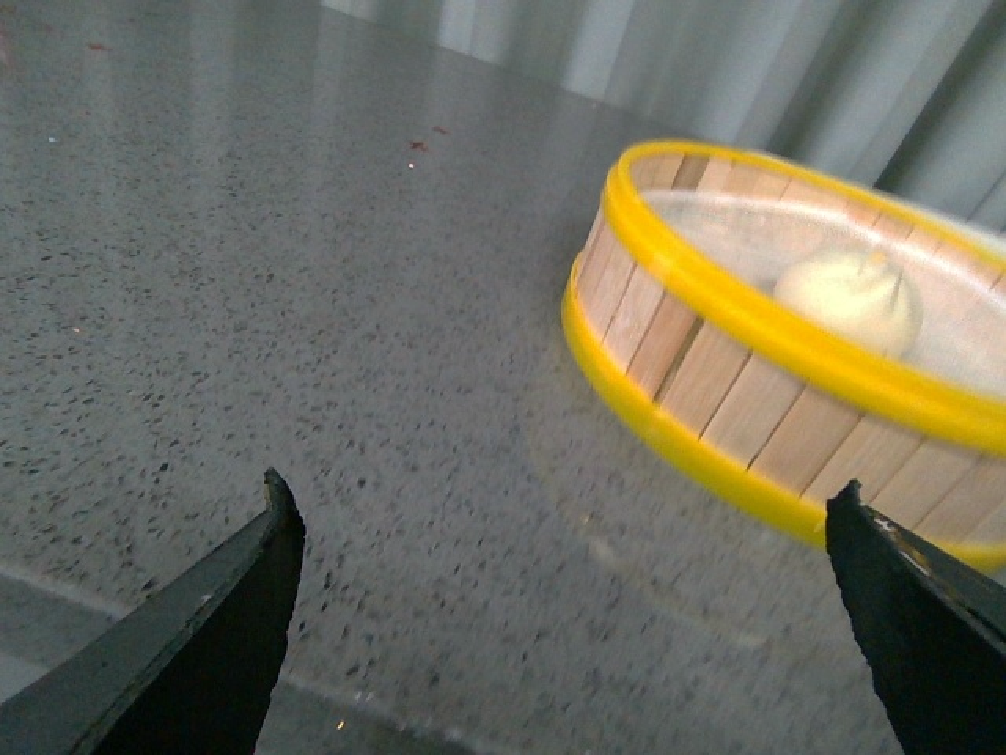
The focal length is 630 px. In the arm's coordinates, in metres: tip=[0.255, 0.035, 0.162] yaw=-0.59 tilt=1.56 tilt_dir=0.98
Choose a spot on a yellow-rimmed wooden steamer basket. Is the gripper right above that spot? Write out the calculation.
Yellow-rimmed wooden steamer basket: at (763, 405)
Where the gripper would land: (473, 728)
Offset right in the image ≈ 0.077 m
Offset up in the image ≈ 0.086 m
Image right, in the arm's axes = (cos(yaw), sin(yaw)) = (cos(-0.59), sin(-0.59)) = (0.831, -0.556)
Image up, in the arm's axes = (-sin(yaw), cos(yaw)) = (0.556, 0.831)
Move = offset right · image right + offset up · image up = 0.077 · (0.831, -0.556) + 0.086 · (0.556, 0.831) = (0.112, 0.029) m
New position = tip + move = (0.255, 0.035) + (0.112, 0.029) = (0.367, 0.064) m
Distance to move = √(0.112² + 0.029²) = 0.116 m
Lined up (within 0.02 m)? 0.116 ≥ 0.02, so no
